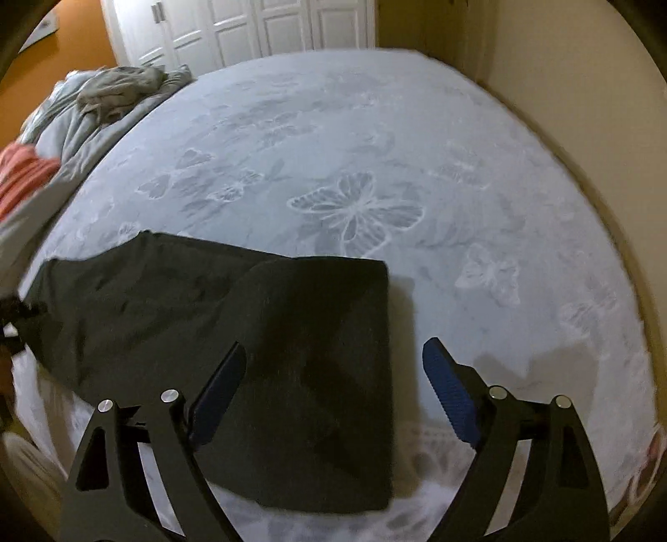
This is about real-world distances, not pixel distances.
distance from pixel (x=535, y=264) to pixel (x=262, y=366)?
They're about 26.5 centimetres apart.
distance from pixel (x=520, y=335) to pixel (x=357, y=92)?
They're about 56.2 centimetres apart.
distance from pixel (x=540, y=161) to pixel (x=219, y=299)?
They're about 52.6 centimetres apart.
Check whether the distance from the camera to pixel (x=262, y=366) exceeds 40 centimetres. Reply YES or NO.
NO
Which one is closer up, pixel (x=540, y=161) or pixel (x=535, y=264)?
Pixel (x=535, y=264), I think.
